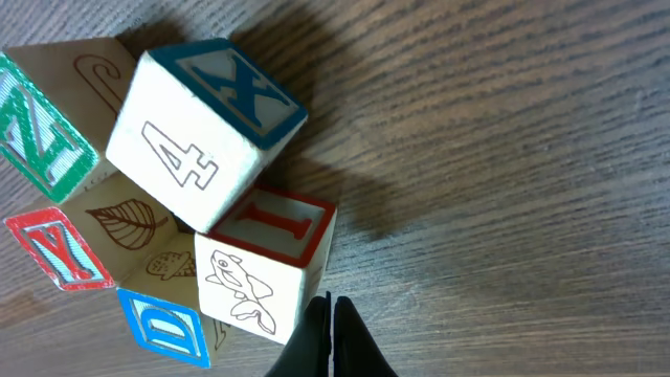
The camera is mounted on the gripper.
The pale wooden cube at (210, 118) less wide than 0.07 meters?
yes
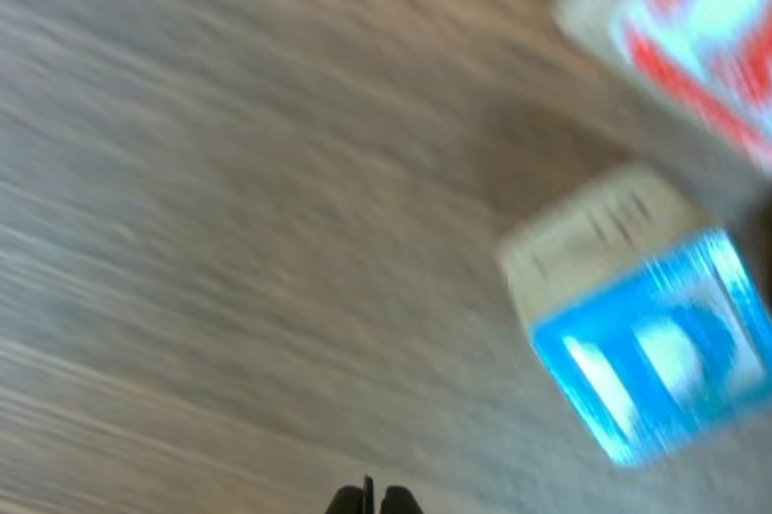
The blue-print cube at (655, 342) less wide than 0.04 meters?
yes
